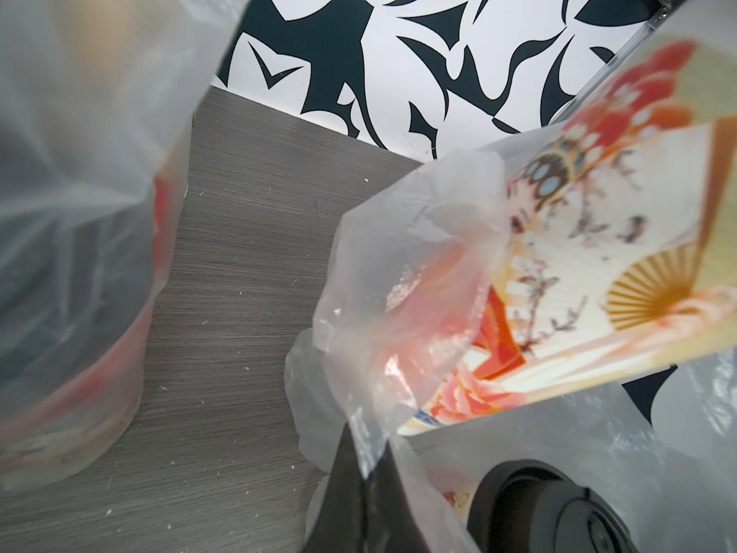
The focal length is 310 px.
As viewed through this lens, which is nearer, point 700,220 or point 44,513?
point 700,220

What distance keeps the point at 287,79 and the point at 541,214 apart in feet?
1.75

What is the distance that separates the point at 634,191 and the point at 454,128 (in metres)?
0.67

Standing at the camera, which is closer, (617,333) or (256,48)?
(617,333)

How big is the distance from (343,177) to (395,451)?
1.515ft

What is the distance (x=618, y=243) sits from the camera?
7.5 centimetres

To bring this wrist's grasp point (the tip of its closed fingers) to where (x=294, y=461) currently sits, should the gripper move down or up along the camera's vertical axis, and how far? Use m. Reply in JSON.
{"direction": "down", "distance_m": 0.093}

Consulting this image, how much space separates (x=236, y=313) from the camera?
0.29m

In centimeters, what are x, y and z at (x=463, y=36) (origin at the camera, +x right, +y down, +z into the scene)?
(16.0, -38.2, 51.9)

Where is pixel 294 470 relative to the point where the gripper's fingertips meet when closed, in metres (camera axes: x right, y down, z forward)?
(-0.057, 0.099, 0.155)

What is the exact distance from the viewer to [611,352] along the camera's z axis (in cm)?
8.5

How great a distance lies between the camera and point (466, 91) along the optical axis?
0.60m

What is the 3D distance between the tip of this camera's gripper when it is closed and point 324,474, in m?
0.20

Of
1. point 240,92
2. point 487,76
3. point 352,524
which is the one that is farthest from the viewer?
point 487,76

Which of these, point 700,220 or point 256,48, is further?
point 256,48

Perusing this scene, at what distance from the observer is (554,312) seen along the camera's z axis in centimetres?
8.9

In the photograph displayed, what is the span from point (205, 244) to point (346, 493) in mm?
299

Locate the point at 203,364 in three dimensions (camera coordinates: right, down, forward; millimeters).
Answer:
(-137, 68, 254)

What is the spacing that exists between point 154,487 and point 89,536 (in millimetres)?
34

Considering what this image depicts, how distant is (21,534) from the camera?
166 mm

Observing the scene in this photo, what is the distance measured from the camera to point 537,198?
0.09m

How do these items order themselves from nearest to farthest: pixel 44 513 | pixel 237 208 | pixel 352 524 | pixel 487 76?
pixel 352 524 < pixel 44 513 < pixel 237 208 < pixel 487 76

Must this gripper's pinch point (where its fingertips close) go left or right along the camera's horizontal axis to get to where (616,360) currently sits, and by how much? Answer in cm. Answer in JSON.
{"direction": "right", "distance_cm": 6.9}

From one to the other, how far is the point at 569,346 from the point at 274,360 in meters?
0.25

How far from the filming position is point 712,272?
0.07m

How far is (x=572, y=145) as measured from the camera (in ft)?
0.27

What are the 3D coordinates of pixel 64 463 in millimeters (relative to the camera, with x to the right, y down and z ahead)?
(-177, 102, 176)
